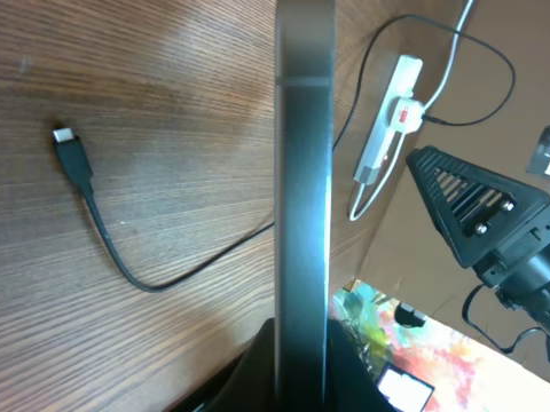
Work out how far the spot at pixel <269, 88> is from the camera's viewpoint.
0.310 meters
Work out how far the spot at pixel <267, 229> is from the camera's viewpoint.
0.423 meters
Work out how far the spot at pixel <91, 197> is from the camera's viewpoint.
0.219 meters
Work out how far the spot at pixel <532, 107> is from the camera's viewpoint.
0.718 meters
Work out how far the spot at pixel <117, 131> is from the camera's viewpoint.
0.216 meters
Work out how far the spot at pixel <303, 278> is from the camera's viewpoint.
0.064 meters
